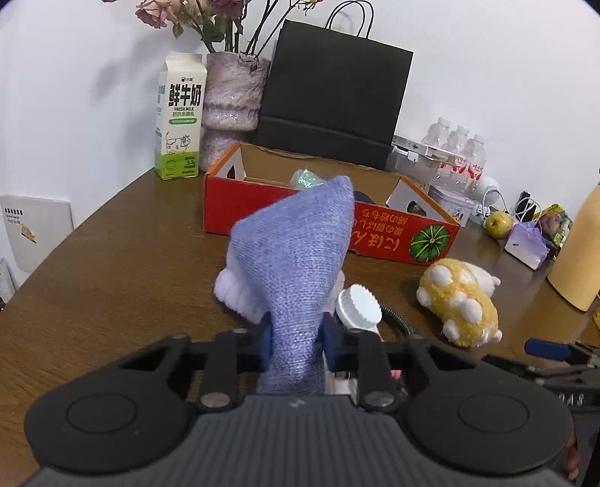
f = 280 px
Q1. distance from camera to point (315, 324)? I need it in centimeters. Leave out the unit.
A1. 13.2

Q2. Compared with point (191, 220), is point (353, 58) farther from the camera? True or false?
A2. true

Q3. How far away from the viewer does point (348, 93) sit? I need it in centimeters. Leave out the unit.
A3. 44.7

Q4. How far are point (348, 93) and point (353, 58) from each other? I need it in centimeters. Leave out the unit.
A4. 7.1

